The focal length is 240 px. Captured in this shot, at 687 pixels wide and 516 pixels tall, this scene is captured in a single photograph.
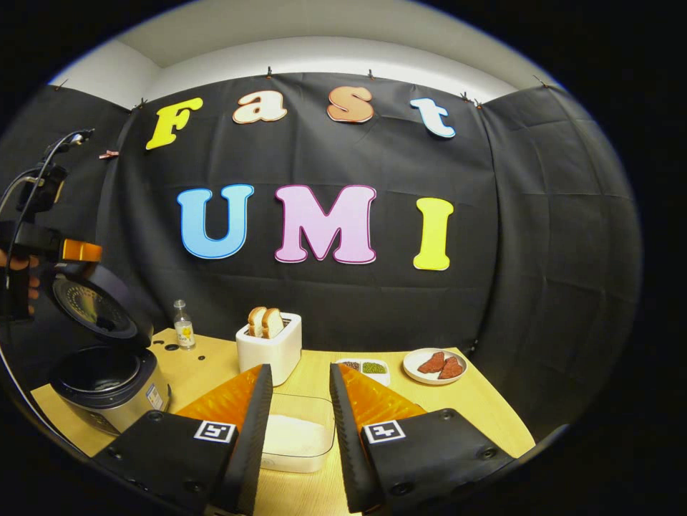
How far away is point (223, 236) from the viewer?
0.74 meters

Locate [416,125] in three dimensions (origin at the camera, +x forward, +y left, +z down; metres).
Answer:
(0.817, -0.351, -0.654)

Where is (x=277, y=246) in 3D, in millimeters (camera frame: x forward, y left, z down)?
(775, 230, -48)

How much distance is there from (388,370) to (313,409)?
0.26 m

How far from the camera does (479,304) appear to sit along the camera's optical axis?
865 millimetres

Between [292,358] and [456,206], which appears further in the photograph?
[456,206]

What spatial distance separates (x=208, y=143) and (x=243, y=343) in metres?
0.86

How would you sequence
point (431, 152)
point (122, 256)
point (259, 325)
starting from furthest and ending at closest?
point (431, 152) > point (122, 256) > point (259, 325)

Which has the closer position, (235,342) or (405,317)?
(235,342)

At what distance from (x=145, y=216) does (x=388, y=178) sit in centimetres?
96.6

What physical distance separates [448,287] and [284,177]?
77.9 cm

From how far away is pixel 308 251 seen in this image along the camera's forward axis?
78.4 centimetres

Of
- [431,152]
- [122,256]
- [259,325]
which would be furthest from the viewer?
[431,152]

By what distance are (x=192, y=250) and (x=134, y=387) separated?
65.6 cm

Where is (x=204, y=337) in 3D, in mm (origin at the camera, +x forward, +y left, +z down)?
(688, 506, 339)

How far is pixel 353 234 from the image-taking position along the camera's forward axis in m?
0.80

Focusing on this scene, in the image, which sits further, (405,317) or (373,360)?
(405,317)

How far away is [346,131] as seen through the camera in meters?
0.79

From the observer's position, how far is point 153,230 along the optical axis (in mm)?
659

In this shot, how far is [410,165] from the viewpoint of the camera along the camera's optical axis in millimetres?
814

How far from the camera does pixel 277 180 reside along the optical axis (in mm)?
760

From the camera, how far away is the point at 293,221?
775mm

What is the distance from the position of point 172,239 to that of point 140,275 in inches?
8.68
